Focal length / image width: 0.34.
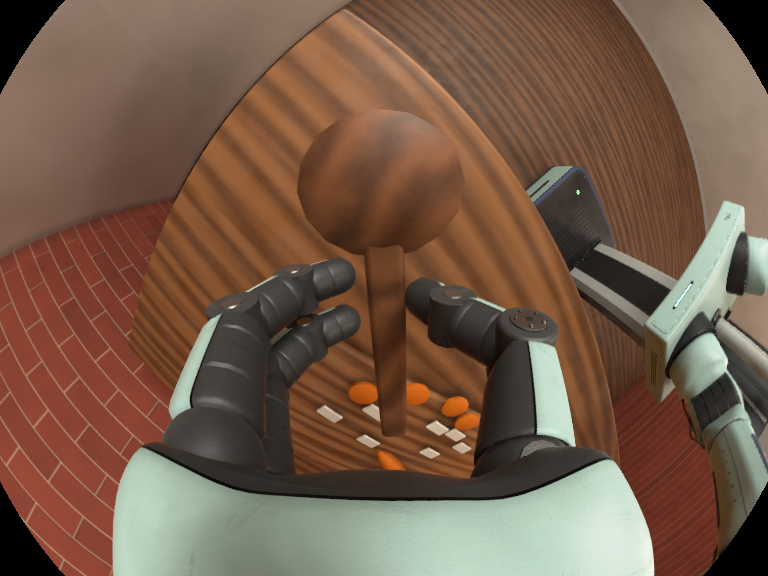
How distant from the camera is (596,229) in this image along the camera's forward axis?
0.923 metres

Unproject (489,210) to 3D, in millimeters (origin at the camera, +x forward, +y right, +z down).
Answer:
(314, 140, -103)

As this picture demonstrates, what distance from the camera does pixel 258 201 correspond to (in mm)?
311

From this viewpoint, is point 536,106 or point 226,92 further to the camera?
point 536,106

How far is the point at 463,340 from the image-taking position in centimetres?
10.7

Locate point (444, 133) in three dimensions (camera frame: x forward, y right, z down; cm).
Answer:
(27.6, 7.5, -19.2)

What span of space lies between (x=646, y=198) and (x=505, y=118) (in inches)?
48.90

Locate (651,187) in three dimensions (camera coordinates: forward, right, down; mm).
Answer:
(1012, 1872, -703)

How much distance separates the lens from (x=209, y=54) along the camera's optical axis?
52.2 centimetres

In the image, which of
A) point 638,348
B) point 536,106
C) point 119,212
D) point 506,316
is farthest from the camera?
point 638,348

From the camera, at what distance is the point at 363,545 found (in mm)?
17

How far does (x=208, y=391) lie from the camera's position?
0.150 feet

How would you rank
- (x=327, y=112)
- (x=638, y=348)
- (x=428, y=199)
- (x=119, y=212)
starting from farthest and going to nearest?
(x=638, y=348)
(x=119, y=212)
(x=327, y=112)
(x=428, y=199)

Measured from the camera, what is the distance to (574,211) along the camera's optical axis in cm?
89.9

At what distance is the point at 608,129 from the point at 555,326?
70.62 inches

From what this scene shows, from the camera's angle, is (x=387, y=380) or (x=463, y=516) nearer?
(x=463, y=516)

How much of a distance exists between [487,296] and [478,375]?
15.7cm

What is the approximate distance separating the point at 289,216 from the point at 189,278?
0.225m

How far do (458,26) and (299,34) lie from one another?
782mm

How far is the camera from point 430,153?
0.125 meters

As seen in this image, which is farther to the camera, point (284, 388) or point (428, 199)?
point (428, 199)

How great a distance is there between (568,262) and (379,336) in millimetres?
1199

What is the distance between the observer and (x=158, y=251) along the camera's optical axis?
33.7cm
